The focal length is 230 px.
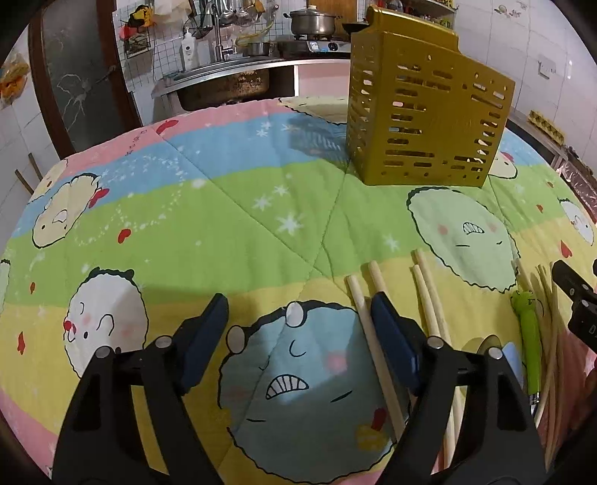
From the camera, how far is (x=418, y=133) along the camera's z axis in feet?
0.503

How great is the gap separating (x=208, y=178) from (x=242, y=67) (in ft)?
2.686

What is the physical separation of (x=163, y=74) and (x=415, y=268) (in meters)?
1.527

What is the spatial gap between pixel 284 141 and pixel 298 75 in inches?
35.53

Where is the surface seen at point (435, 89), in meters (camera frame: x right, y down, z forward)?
(0.103, -0.110, 0.123)

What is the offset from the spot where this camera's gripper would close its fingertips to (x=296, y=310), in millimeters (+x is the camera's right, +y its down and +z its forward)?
(-1, 4, -12)

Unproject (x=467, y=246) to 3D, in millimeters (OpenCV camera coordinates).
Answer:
(127, 7, 139)

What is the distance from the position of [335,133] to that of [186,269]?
0.700 feet

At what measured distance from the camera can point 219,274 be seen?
133 mm

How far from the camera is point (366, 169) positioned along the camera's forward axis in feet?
0.592

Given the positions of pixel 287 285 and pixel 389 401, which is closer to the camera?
pixel 389 401

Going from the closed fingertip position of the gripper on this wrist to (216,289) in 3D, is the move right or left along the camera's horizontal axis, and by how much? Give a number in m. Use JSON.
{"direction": "left", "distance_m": 0.048}

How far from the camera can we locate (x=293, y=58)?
83.7cm

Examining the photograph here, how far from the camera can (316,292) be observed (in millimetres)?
125

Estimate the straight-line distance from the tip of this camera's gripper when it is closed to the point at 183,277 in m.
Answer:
0.073

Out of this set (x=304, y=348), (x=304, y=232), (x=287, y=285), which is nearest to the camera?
(x=304, y=348)

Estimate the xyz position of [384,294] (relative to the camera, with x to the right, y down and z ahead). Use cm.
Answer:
(4.4, 2.9, 10.9)

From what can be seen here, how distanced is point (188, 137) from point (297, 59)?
2.864ft

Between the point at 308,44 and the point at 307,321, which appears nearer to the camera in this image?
the point at 307,321

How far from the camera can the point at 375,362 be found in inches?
3.81

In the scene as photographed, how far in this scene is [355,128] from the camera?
0.192 m

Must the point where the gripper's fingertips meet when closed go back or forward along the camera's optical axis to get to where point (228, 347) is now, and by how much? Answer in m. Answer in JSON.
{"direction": "back", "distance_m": 0.025}

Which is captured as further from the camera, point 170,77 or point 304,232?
point 170,77

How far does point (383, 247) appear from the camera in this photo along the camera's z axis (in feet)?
0.468

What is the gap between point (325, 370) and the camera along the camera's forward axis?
0.097 metres

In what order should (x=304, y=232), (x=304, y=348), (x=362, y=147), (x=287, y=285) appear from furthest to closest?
1. (x=362, y=147)
2. (x=304, y=232)
3. (x=287, y=285)
4. (x=304, y=348)

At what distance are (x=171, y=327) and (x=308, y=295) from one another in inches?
3.23
